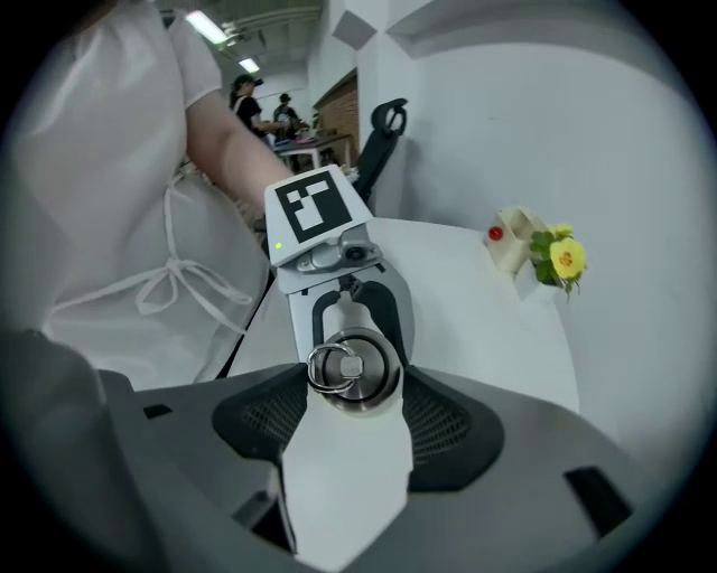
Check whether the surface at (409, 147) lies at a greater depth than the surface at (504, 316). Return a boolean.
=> true
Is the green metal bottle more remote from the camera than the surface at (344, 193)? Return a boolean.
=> not visible
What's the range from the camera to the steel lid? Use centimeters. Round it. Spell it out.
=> nine centimetres
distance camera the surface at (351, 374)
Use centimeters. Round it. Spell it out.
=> nine centimetres
